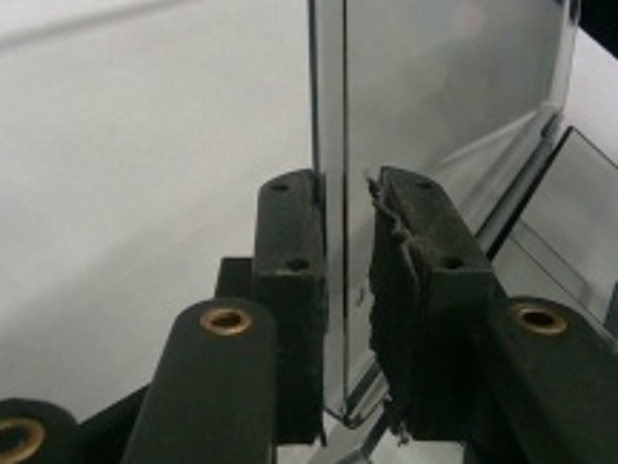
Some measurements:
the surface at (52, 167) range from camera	6.4 in
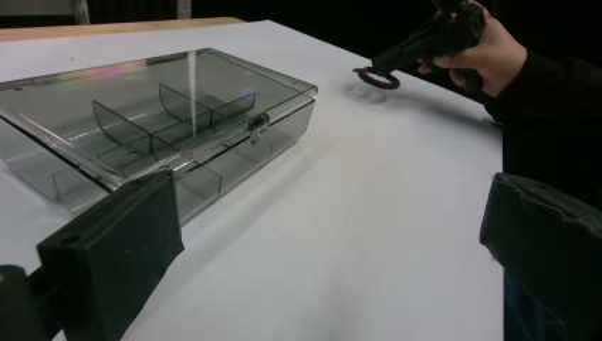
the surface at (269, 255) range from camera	7.3 in
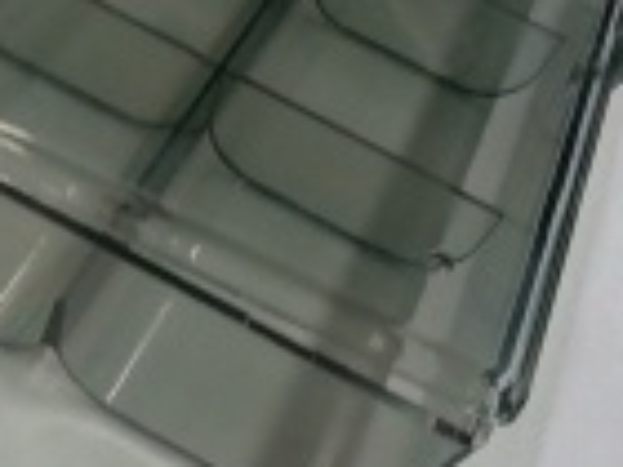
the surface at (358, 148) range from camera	8.6 in
